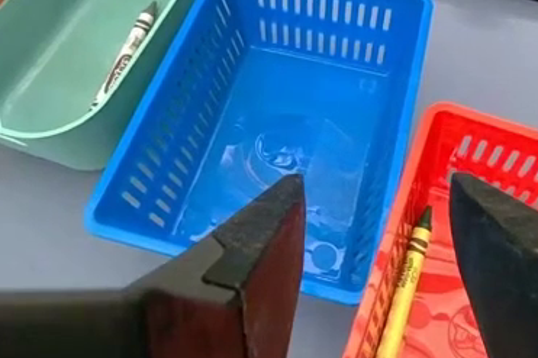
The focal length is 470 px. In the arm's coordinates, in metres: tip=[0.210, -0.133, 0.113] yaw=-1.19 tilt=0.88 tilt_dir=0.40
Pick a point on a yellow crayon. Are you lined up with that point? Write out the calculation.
Yellow crayon: pixel (408, 286)
Going straight down, the gripper lands at: (372, 265)
Offset right in the image ~ 0.017 m
Offset up in the image ~ 0.001 m
Image right, in the arm's axes = (cos(yaw), sin(yaw)) = (cos(-1.19), sin(-1.19)) = (0.372, -0.928)
Image up, in the arm's axes = (-sin(yaw), cos(yaw)) = (0.928, 0.372)
Move = offset right * image right + offset up * image up = 0.017 * (0.372, -0.928) + 0.001 * (0.928, 0.372) = (0.007, -0.015) m
Target = tip + move = (0.210, -0.133) + (0.007, -0.015) = (0.217, -0.148) m
Distance to move = sqrt(0.007**2 + (-0.015)**2) = 0.017 m
Lined up (within 0.02 m)? 0.017 < 0.02, so yes
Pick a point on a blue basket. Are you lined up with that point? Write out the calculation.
Blue basket: pixel (296, 106)
Going straight down, the gripper lands at: (372, 265)
Offset right in the image ~ -0.037 m
Offset up in the image ~ 0.099 m
Image right, in the arm's axes = (cos(yaw), sin(yaw)) = (cos(-1.19), sin(-1.19)) = (0.372, -0.928)
Image up, in the arm's axes = (-sin(yaw), cos(yaw)) = (0.928, 0.372)
Move = offset right * image right + offset up * image up = -0.037 * (0.372, -0.928) + 0.099 * (0.928, 0.372) = (0.078, 0.071) m
Target = tip + move = (0.210, -0.133) + (0.078, 0.071) = (0.288, -0.062) m
Distance to move = sqrt(0.078**2 + 0.071**2) = 0.105 m
Lined up (within 0.02 m)? 0.105 >= 0.02, so no
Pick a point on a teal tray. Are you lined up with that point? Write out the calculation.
Teal tray: pixel (48, 18)
Going straight down, the gripper lands at: (372, 265)
Offset right in the image ~ -0.181 m
Offset up in the image ~ 0.146 m
Image right, in the arm's axes = (cos(yaw), sin(yaw)) = (cos(-1.19), sin(-1.19)) = (0.372, -0.928)
Image up, in the arm's axes = (-sin(yaw), cos(yaw)) = (0.928, 0.372)
Move = offset right * image right + offset up * image up = -0.181 * (0.372, -0.928) + 0.146 * (0.928, 0.372) = (0.068, 0.222) m
Target = tip + move = (0.210, -0.133) + (0.068, 0.222) = (0.278, 0.089) m
Distance to move = sqrt(0.068**2 + 0.222**2) = 0.232 m
Lined up (within 0.02 m)? 0.232 >= 0.02, so no
